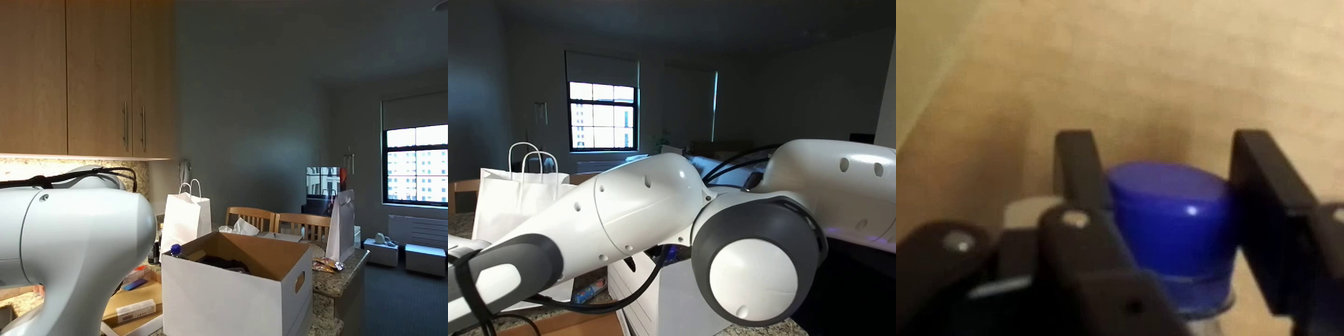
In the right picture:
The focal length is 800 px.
Query: I'm trying to figure out if the spot at pixel (1109, 10) or the spot at pixel (916, 234) is closer to the camera. Which?
Result: The spot at pixel (916, 234).
Query: How far is the spot at pixel (1210, 26) from where the picture was taken?
Result: Approx. 7.5 in.
Query: Which is farther from the spot the photo was taken from, the spot at pixel (1090, 236) or the spot at pixel (1234, 150)?
Result: The spot at pixel (1234, 150).
